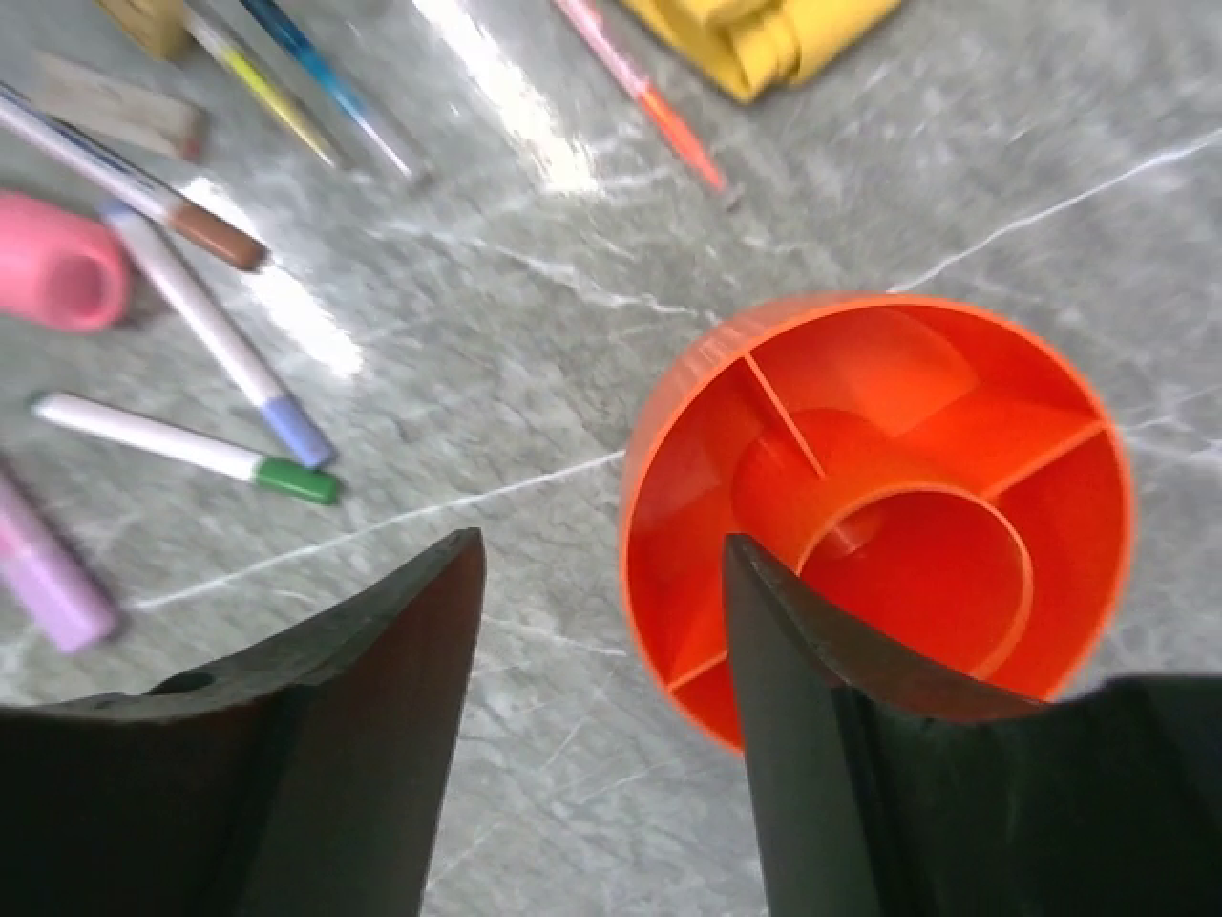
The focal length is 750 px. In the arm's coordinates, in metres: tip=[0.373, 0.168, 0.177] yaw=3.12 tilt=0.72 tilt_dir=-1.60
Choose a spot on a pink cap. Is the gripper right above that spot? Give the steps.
Pink cap: at (65, 277)
Going straight down, the gripper lands at: (614, 439)
Gap right in the picture ≈ -0.191 m
Gap up in the picture ≈ 0.062 m
Picture right, in the arm's axes = (cos(yaw), sin(yaw)) = (cos(3.12), sin(3.12)) = (-1.000, 0.022)
Picture up, in the arm's axes = (-sin(yaw), cos(yaw)) = (-0.022, -1.000)
Move = gap right × picture right + gap up × picture up = -0.191 × (-1.000, 0.022) + 0.062 × (-0.022, -1.000) = (0.190, -0.066) m
Target = tip + move = (0.373, 0.168) + (0.190, -0.066) = (0.563, 0.102) m
Length of the move = √(0.190² + (-0.066)²) = 0.201 m
Lined up (within 0.02 m)? 0.201 ≥ 0.02, so no
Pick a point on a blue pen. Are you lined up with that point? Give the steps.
Blue pen: at (379, 128)
Going straight down, the gripper lands at: (614, 439)
Gap right in the picture ≈ -0.088 m
Gap up in the picture ≈ 0.119 m
Picture right, in the arm's axes = (cos(yaw), sin(yaw)) = (cos(3.12), sin(3.12)) = (-1.000, 0.022)
Picture up, in the arm's axes = (-sin(yaw), cos(yaw)) = (-0.022, -1.000)
Move = gap right × picture right + gap up × picture up = -0.088 × (-1.000, 0.022) + 0.119 × (-0.022, -1.000) = (0.085, -0.121) m
Target = tip + move = (0.373, 0.168) + (0.085, -0.121) = (0.458, 0.047) m
Length of the move = √(0.085² + (-0.121)²) = 0.148 m
Lined up (within 0.02 m)? 0.148 ≥ 0.02, so no
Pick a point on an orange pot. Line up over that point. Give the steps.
Orange pot: at (999, 549)
Going straight down, the gripper lands at: (614, 439)
Gap right in the picture ≈ 0.105 m
Gap up in the picture ≈ -0.015 m
Picture right, in the arm's axes = (cos(yaw), sin(yaw)) = (cos(3.12), sin(3.12)) = (-1.000, 0.022)
Picture up, in the arm's axes = (-sin(yaw), cos(yaw)) = (-0.022, -1.000)
Move = gap right × picture right + gap up × picture up = 0.105 × (-1.000, 0.022) + (-0.015) × (-0.022, -1.000) = (-0.105, 0.017) m
Target = tip + move = (0.373, 0.168) + (-0.105, 0.017) = (0.268, 0.185) m
Length of the move = √((-0.105)² + 0.017²) = 0.106 m
Already lined up (within 0.02 m)? 0.106 ≥ 0.02, so no
